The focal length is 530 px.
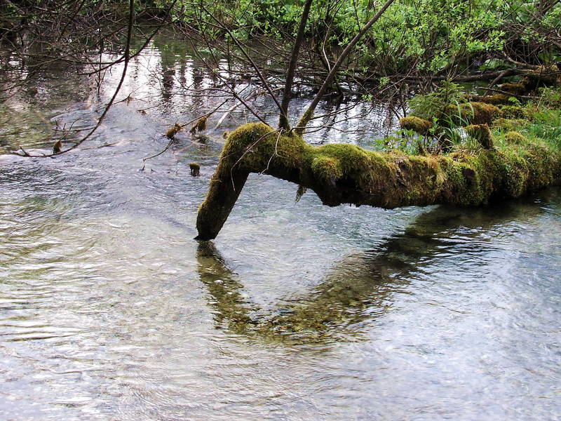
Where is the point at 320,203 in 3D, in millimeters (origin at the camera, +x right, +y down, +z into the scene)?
(550, -100, 7215)

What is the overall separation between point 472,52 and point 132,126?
23.1 feet

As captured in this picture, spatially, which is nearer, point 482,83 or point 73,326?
point 73,326

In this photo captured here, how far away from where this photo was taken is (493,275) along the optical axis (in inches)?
206

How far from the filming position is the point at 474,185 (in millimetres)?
6629

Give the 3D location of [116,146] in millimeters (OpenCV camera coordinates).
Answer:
(-2741, -1058, 8812)

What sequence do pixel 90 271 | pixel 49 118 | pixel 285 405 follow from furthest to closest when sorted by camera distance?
pixel 49 118
pixel 90 271
pixel 285 405

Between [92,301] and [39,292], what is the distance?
1.61 feet

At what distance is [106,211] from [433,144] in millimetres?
4650

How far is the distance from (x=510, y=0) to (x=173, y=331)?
9159mm

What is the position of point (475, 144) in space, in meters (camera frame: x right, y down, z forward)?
(2.62, -0.88, 7.12)

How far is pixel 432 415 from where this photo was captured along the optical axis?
3.50 metres

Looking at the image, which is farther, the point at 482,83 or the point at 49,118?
the point at 482,83

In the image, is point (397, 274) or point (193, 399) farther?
point (397, 274)

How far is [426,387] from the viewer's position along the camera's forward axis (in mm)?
3752

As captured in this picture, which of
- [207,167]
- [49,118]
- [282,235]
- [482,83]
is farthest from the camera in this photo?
[482,83]

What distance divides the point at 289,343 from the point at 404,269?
1794 mm

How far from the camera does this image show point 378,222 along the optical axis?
6.59 meters

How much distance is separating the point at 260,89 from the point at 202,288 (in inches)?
267

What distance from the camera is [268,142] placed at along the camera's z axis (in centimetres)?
523

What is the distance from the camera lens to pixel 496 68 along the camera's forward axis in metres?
12.2

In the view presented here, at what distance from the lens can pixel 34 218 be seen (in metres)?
6.16

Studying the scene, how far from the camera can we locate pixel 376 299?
16.1 ft
